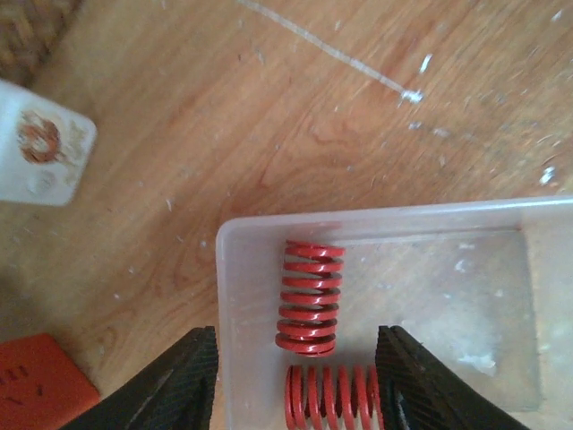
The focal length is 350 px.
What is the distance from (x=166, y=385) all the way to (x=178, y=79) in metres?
0.194

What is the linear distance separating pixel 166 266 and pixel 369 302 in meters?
0.119

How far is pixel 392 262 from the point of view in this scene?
185 millimetres

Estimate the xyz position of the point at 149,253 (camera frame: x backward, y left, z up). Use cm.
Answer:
(-20.8, 8.6, -2.0)

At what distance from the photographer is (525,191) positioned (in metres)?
0.177

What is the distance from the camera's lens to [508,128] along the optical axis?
179 mm

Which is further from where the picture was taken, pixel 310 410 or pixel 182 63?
pixel 182 63

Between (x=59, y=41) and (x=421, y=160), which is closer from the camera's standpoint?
(x=421, y=160)

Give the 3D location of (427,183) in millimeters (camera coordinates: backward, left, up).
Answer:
(-185, -72, 19)

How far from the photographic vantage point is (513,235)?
0.176 metres

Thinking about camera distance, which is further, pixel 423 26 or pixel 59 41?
pixel 59 41

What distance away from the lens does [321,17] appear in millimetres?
199

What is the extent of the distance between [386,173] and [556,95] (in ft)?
0.307

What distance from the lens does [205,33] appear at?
21.0cm

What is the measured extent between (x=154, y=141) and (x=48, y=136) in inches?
2.11

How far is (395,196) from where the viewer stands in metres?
0.187

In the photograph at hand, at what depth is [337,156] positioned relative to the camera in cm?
19.3

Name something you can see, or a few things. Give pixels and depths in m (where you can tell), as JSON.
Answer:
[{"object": "red card", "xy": [40, 381], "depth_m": 0.187}, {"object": "clear tray", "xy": [376, 215]}]
